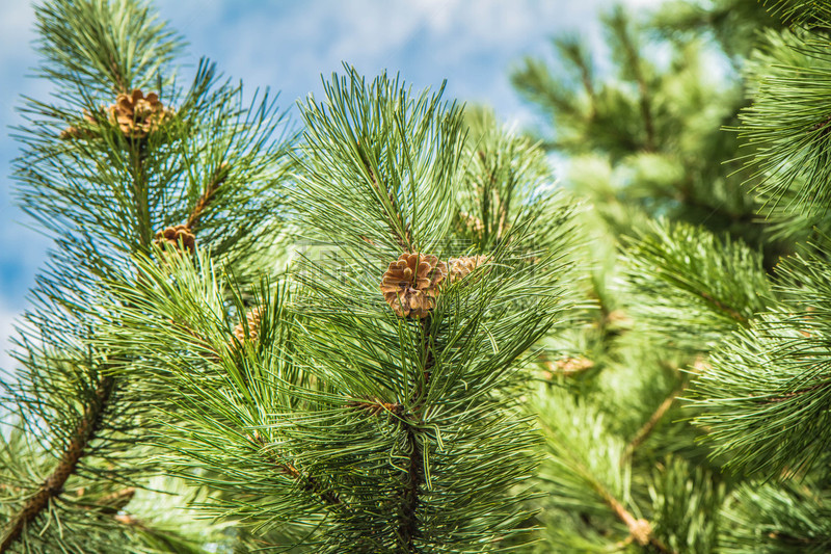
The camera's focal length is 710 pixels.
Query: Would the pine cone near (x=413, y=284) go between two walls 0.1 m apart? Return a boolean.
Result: True
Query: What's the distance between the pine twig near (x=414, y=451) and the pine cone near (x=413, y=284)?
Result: 0.131 m
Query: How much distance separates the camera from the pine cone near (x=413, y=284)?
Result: 0.536 m
